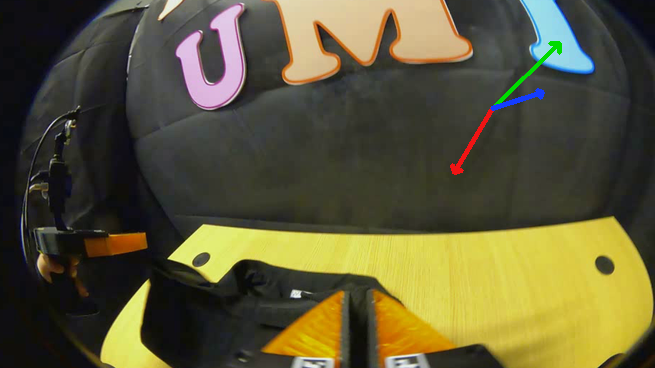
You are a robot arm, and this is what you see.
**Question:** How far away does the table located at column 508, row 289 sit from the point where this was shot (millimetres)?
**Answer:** 219mm.

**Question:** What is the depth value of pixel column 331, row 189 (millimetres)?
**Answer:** 505mm.

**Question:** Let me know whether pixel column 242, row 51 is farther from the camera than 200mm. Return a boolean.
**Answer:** True

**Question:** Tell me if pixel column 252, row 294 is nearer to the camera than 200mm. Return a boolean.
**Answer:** False

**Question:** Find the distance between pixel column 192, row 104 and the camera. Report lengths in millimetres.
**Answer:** 536mm.

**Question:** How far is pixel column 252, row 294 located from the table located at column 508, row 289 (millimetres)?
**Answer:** 394mm.

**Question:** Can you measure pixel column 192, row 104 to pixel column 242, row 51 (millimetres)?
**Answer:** 224mm.

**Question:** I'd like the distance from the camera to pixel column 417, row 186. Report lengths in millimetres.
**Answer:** 434mm.

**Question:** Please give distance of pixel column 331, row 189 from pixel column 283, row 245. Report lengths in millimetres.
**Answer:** 168mm.

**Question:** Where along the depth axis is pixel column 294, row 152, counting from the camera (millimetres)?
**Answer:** 497mm.

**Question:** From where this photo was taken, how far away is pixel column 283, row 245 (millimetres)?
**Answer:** 467mm.

